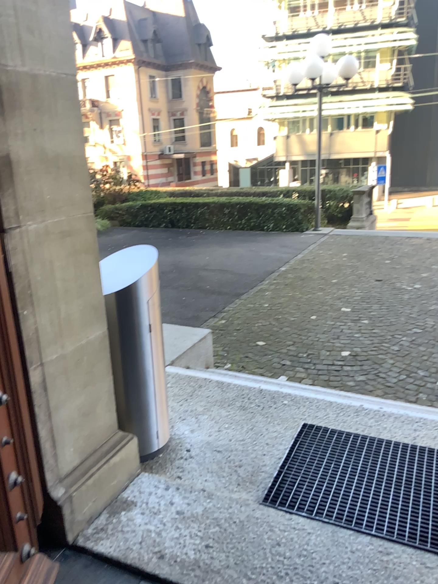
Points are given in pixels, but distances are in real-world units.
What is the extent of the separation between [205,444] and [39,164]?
1656mm

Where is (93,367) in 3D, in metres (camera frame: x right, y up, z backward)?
(-0.55, -0.36, -2.12)

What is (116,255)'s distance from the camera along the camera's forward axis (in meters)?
2.54

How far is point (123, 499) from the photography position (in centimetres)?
217

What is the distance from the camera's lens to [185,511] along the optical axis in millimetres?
2090

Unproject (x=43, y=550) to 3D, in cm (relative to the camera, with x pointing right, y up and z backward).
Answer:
(-68, -102, -187)

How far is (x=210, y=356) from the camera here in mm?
4582

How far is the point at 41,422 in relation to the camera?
1.82 m

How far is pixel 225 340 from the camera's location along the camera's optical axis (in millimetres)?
4996

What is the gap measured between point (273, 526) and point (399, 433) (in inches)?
39.4

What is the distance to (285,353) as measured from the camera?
4.74 m

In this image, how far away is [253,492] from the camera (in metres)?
2.19

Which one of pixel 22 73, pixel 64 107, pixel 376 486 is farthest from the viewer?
pixel 376 486

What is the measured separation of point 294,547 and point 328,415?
107cm

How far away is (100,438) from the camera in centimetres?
221

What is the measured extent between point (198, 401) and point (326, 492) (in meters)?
1.08

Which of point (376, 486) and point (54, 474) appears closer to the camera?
point (54, 474)

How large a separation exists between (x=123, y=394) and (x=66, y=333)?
0.57 meters

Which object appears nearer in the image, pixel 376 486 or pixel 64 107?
pixel 64 107

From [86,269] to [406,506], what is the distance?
5.50 ft

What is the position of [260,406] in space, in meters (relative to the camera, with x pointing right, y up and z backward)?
(0.26, -0.74, -2.96)

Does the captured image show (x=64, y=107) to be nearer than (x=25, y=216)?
No

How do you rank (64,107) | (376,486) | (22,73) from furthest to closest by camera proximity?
(376,486) > (64,107) > (22,73)
